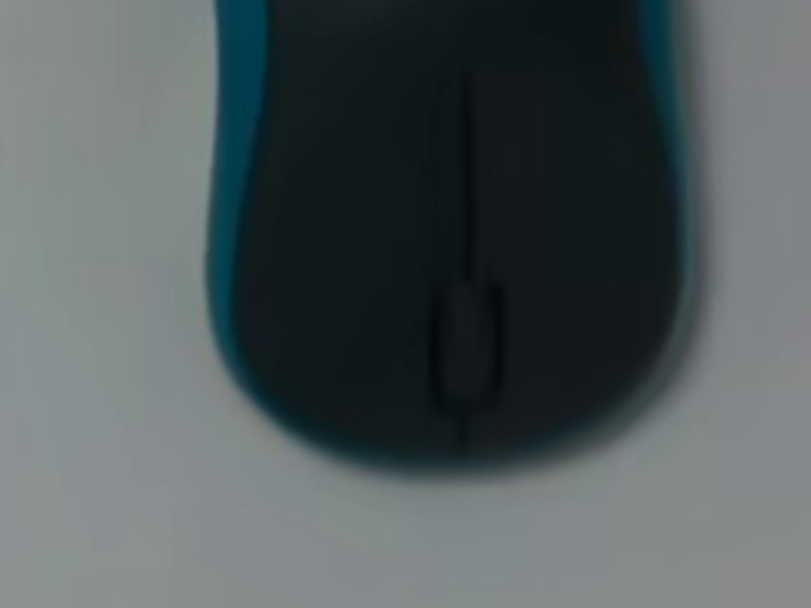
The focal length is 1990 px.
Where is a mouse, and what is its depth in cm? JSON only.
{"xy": [446, 53], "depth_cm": 21.4}
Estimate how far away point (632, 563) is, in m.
0.268
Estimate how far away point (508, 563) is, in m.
0.267
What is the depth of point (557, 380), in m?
0.231
